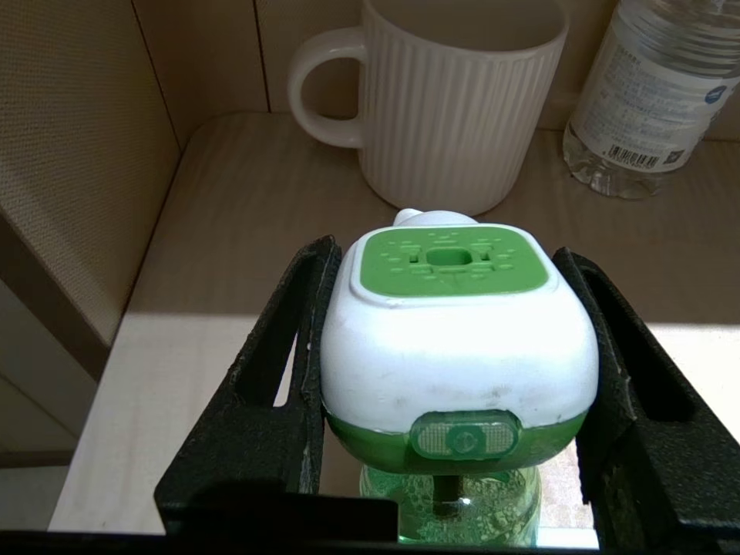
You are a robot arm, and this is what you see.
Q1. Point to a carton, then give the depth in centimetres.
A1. can't see any carton

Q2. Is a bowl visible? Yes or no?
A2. no

Q3. The surface at (455, 371) and the surface at (662, 519): distance?
A3. 3.1 cm

Q4. Give a pixel on a mug, and its distance along the optical axis in centimetres.
A4. (449, 108), 21.8 cm

Q5. Compute the depth of the surface at (77, 41) in camera coordinates.
A5. 19.2 cm

